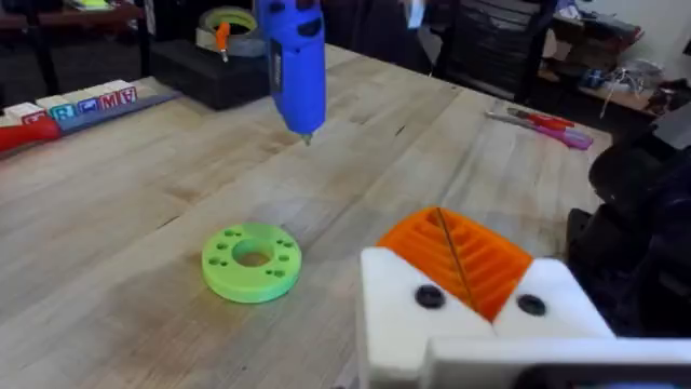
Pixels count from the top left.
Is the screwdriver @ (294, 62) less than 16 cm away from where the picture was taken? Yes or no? no
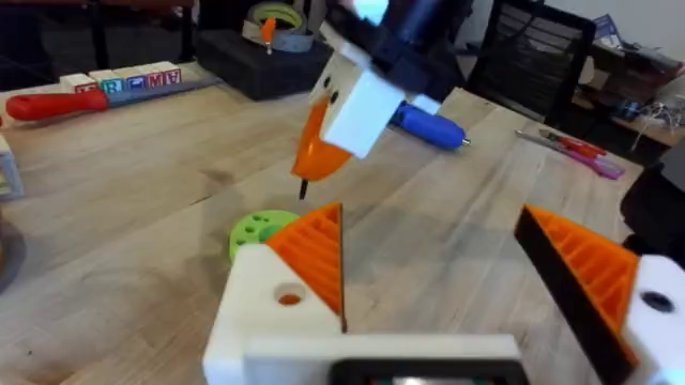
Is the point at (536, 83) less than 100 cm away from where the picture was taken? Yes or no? no
